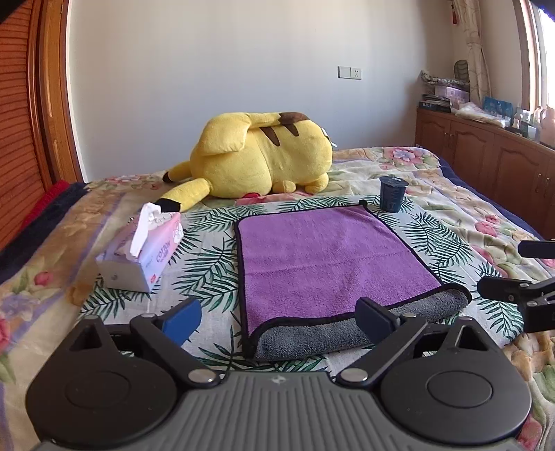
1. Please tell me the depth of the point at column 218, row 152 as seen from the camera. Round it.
57 cm
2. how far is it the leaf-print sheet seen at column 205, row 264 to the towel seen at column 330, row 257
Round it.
19 cm
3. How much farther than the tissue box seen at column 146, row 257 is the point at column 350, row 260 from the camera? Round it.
6 cm
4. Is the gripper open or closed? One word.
Open
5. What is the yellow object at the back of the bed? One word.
Plush
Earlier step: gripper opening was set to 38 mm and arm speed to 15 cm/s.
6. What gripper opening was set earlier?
The gripper opening was set to 38 mm.
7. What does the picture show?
A black gripper is over a bed with a purple and grey cloth, a yellow plush toy, a tissue box and a dark cup on patterned fabric.
